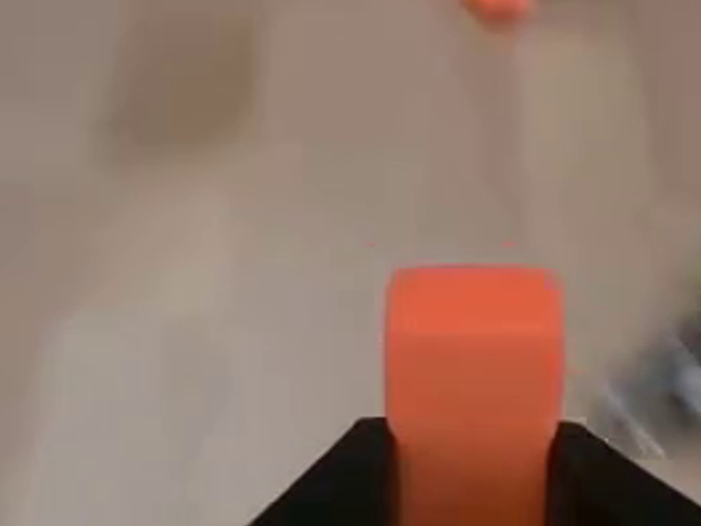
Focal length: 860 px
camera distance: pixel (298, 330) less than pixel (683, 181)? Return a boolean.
true

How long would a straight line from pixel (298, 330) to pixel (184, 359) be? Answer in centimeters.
about 3.4 centimeters

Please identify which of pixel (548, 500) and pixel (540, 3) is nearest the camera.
pixel (548, 500)

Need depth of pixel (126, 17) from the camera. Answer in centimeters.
about 32.4 centimeters

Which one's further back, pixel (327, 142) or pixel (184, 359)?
pixel (327, 142)

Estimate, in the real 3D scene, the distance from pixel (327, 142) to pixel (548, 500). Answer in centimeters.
about 21.4 centimeters

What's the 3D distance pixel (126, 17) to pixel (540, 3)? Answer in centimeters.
about 15.9 centimeters

